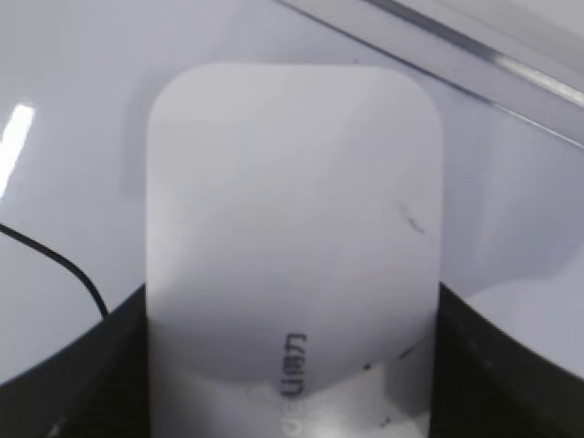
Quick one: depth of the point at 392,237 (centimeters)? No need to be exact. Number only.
9
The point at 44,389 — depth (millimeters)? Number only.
67
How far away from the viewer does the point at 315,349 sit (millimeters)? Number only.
93
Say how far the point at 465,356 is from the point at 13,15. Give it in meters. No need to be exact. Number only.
0.14
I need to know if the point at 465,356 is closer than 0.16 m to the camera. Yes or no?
yes
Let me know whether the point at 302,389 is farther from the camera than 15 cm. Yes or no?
no
